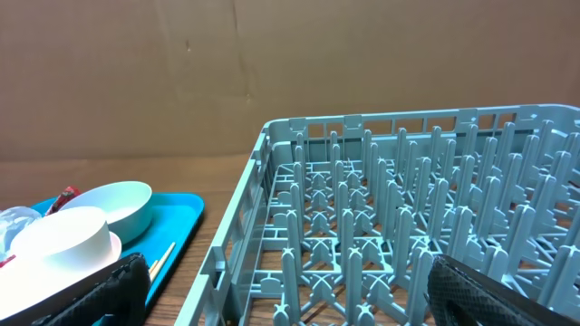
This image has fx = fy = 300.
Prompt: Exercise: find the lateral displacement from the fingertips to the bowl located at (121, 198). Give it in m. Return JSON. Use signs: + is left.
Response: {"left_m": 0.260}

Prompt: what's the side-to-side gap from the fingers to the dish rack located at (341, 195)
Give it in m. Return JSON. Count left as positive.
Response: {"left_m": -0.066}

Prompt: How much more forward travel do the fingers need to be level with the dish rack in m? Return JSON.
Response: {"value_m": 0.248}

